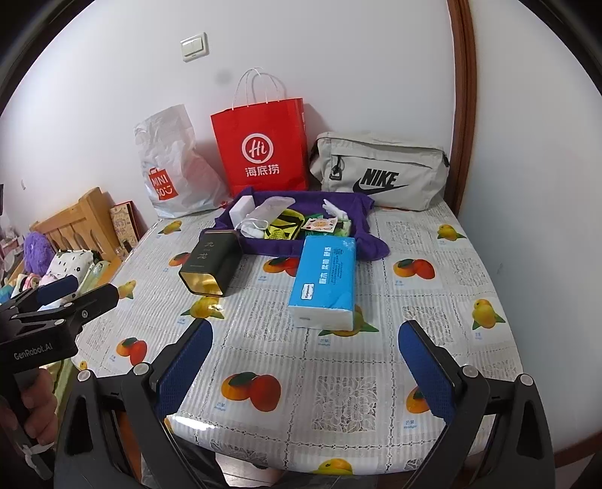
What depth would a depth sensor at the camera report for the white box near column 240, row 210 (centimetres)? Number only.
52
Pixel column 193, row 290 or pixel column 466, row 160, farther from camera?
pixel column 466, row 160
From this vantage point, how far off is pixel column 312, row 273 (centimetres)? Number only.
34
I'd like the distance from the camera to pixel column 347, row 157. I need it in centimetres. Number only.
53
Depth to pixel column 263, row 109, please. I need it in centimetres. Number only.
48
Estimate, in the real 3D scene, the distance from the white box near column 240, row 210 to pixel column 403, row 158. I need it in centimetres. Number only.
42
